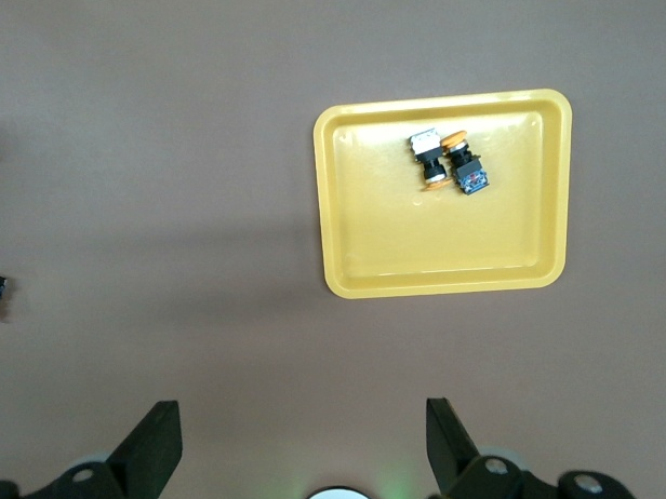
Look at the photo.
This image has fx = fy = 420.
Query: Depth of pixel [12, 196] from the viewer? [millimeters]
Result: The depth of pixel [12, 196] is 613 mm.
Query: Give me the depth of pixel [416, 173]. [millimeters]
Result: The distance from the camera to pixel [416, 173] is 582 mm.
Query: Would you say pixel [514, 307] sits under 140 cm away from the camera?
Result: yep
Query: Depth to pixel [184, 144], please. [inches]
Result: Looking through the camera, pixel [184, 144] is about 23.1 in away.
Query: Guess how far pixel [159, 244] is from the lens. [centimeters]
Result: Measured from the camera, pixel [159, 244] is 62.0 cm away.
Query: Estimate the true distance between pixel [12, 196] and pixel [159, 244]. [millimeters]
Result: The vector from pixel [12, 196] to pixel [159, 244] has a length of 229 mm.
